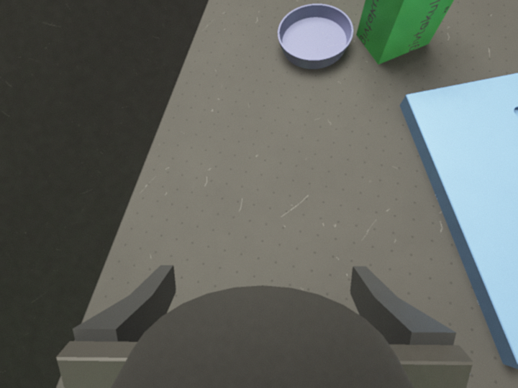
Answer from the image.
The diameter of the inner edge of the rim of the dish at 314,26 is 6cm.
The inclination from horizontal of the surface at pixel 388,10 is 90°.
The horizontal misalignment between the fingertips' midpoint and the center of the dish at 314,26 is 20cm.
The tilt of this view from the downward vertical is 20°.
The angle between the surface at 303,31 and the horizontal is 0°.
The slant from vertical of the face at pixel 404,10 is 0°.
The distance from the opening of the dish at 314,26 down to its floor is 1cm.
